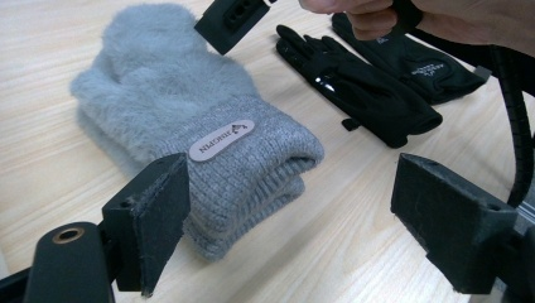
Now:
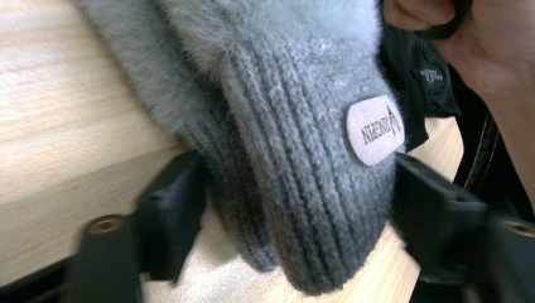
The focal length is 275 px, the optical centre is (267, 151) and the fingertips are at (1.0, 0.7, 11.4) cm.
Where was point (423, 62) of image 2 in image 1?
[412, 65]
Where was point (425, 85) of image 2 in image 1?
[425, 79]
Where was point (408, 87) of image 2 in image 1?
[397, 92]
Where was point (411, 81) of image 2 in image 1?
[403, 85]
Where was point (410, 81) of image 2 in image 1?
[400, 86]
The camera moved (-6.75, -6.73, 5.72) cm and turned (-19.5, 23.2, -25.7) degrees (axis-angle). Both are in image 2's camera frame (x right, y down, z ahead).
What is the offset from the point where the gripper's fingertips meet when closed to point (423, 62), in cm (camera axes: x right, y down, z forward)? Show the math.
Match in image 1: (412, 65)
Lens distortion: small
Corrected for the turn = (412, 65) rotated by (19.5, -23.2, 25.7) degrees = (343, 22)
Shift in x = 343 - 423 = -80 px
Pixels from centre = 343 - 267 = 76 px
Depth = (focal length * move right - pixels from centre * move ahead) / shift = (275 * (-6.75) - 76 * 5.72) / (-80) = (-1856.25 - 434.72) / (-80) = -2290.97 / (-80) = 28.6 cm
Right of the camera ≈ 16.4 cm
Down from the camera ≈ -9.3 cm
From the fingertips = (right, down, depth) - fingertips = (16.4, -9.3, 28.6) - (1.0, 0.7, 11.4) = (15.4, -10.0, 17.2) cm
Is that point where the fingertips would close? no
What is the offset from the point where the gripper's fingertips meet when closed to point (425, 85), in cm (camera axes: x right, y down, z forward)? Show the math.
Match in image 1: (425, 79)
Lens distortion: small
Corrected for the turn = (425, 79) rotated by (19.5, -23.2, 25.7) degrees = (344, 41)
Shift in x = 344 - 425 = -81 px
Pixels from centre = 344 - 267 = 77 px
Depth = (focal length * move right - pixels from centre * move ahead) / shift = (275 * (-6.75) - 77 * 5.72) / (-81) = (-1856.25 - 440.44) / (-81) = -2296.69 / (-81) = 28.4 cm
Right of the camera ≈ 16.5 cm
Down from the camera ≈ -6.9 cm
From the fingertips = (right, down, depth) - fingertips = (16.5, -6.9, 28.4) - (1.0, 0.7, 11.4) = (15.5, -7.6, 17.0) cm
Is that point where the fingertips would close? no
